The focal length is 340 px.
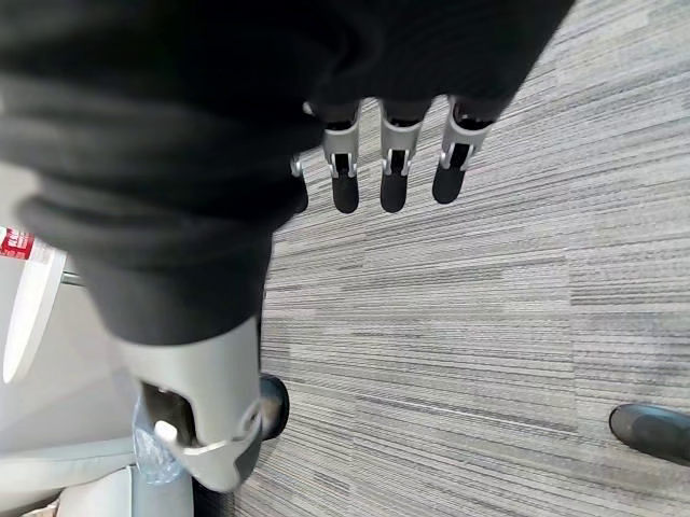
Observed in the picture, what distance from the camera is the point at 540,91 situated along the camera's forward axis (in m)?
0.632

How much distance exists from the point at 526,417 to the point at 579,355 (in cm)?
13.2

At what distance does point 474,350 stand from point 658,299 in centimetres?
27.2

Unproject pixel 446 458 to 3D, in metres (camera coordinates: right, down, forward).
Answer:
(0.220, 0.349, 0.645)

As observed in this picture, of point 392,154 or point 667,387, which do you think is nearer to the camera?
point 392,154

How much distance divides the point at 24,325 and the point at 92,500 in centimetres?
44.8

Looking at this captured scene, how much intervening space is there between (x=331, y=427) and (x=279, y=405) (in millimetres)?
176

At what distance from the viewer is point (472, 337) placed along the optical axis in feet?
2.125

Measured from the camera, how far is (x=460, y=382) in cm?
65.0

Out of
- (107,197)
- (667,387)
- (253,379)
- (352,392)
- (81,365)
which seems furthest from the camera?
(81,365)

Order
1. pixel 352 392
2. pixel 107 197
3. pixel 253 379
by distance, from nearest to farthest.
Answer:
1. pixel 107 197
2. pixel 253 379
3. pixel 352 392

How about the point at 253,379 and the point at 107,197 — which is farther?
the point at 253,379

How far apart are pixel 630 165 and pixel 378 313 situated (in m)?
0.512

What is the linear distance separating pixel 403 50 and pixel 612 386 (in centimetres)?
63.4

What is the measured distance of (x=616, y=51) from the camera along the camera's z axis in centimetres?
55.9

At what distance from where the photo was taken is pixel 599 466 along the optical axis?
1.631ft

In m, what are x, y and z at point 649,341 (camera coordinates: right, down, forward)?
(0.453, 0.098, 0.484)

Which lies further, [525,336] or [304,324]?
[304,324]

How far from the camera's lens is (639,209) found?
20.14 inches

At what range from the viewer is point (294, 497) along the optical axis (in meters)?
0.868

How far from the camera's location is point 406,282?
0.763 meters

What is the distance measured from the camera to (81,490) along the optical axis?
0.811 m

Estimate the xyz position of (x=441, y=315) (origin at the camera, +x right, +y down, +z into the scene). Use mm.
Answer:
(227, 85, 695)
